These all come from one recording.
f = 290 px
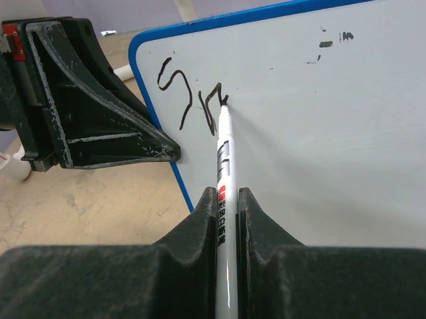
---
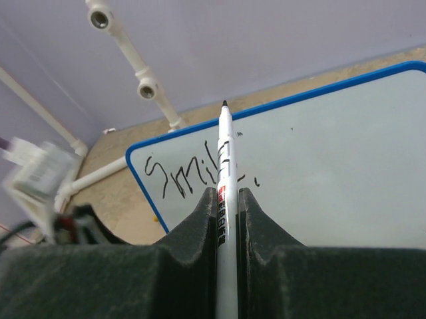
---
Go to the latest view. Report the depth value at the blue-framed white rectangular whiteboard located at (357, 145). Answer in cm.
22.2

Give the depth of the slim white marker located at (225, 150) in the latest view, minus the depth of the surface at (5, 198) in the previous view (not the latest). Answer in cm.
-37.9

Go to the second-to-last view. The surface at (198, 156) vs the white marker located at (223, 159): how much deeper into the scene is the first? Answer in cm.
7.3

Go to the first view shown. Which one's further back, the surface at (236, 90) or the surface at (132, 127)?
surface at (132, 127)

